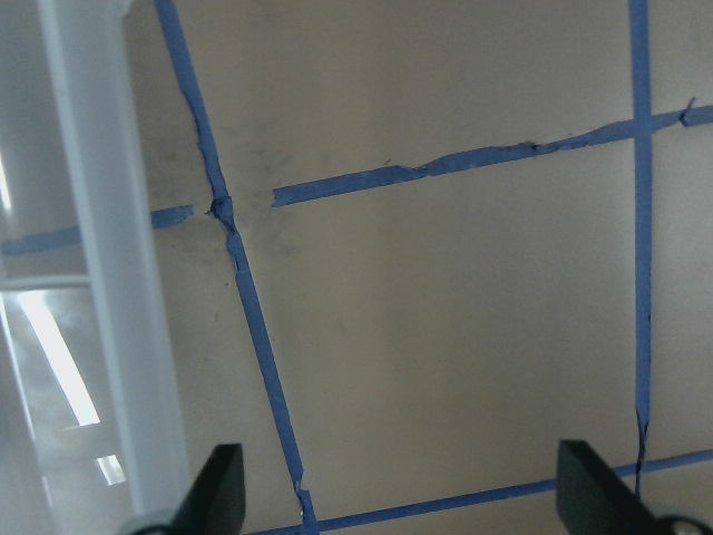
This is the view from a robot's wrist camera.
What's the spatial distance between the surface at (645, 383) and the surface at (235, 75)? Reply in plain English.

Around 32.3 cm.

So which is further, the surface at (156, 284) or the surface at (108, 31)? Reply in plain English.

My answer is the surface at (156, 284).

camera to the surface at (235, 75) distance pls
Reply in plain English.

The depth is 27.1 cm.

How far into the scene is the surface at (618, 430), counting from the camera? Reply in plain English.

The depth is 35.7 cm.

